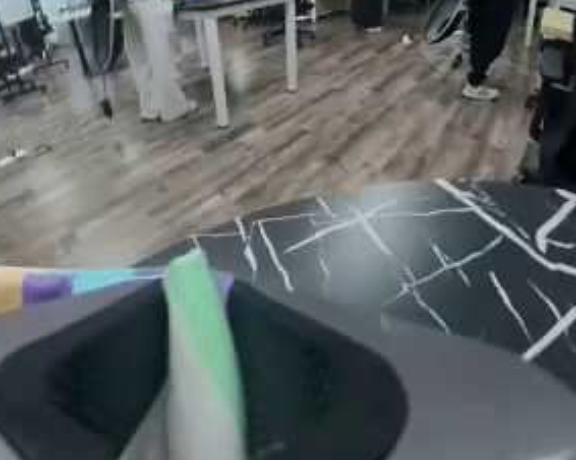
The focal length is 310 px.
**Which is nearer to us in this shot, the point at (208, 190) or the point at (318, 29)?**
the point at (208, 190)

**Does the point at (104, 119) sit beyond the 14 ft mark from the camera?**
no

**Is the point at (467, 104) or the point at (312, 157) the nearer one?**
the point at (312, 157)

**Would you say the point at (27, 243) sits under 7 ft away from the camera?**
yes

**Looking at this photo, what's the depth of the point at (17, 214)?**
approximately 4.0 ft

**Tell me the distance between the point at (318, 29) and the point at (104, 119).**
approximately 10.2 ft

